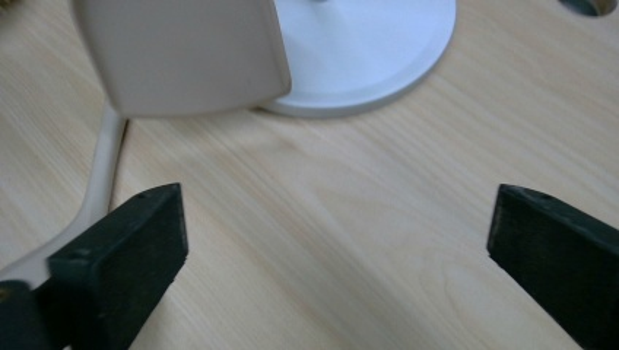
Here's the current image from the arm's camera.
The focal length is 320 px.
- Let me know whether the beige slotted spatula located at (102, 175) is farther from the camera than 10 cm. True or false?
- True
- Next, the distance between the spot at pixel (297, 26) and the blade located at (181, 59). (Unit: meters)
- Roughly 0.096 m
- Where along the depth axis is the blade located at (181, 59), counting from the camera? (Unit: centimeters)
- Roughly 17.5 cm
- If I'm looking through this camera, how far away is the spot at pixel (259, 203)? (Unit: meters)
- Roughly 0.197 m
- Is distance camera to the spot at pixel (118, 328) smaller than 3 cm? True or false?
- False
